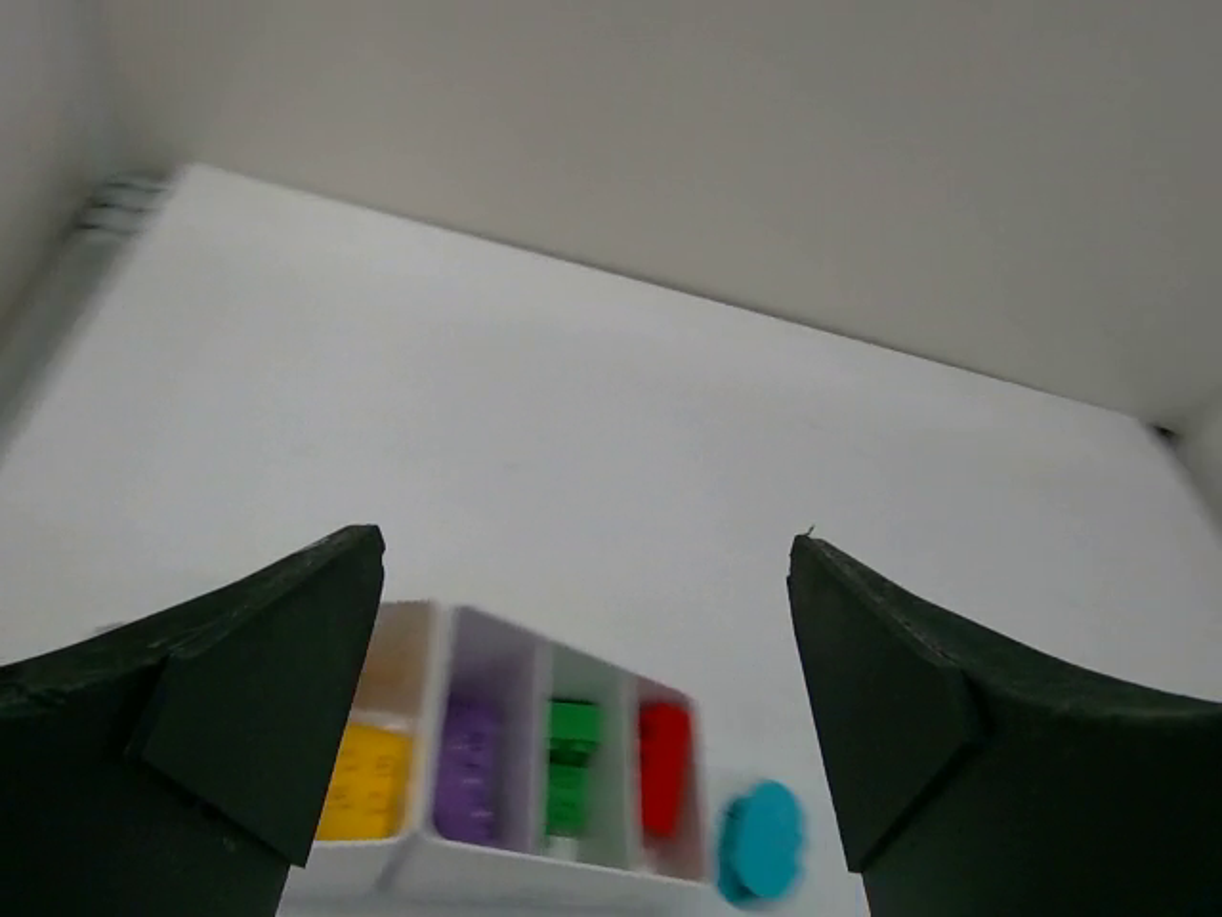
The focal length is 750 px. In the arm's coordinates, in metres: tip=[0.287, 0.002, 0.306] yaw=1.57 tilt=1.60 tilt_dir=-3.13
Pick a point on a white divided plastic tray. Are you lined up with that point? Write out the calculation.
White divided plastic tray: pixel (430, 650)
Going straight down, the gripper lands at: (440, 795)
Gap right in the image ≈ -0.013 m
Gap up in the image ≈ 0.054 m
Image right, in the arm's axes = (cos(yaw), sin(yaw)) = (cos(1.57), sin(1.57)) = (0.001, 1.000)
Image up, in the arm's axes = (-sin(yaw), cos(yaw)) = (-1.000, 0.001)
Move = gap right × image right + gap up × image up = -0.013 × (0.001, 1.000) + 0.054 × (-1.000, 0.001) = (-0.054, -0.013) m
Target = tip + move = (0.287, 0.002) + (-0.054, -0.013) = (0.233, -0.011) m
Distance to move = √((-0.054)² + (-0.013)²) = 0.056 m
Lined up (within 0.02 m)? 0.056 ≥ 0.02, so no
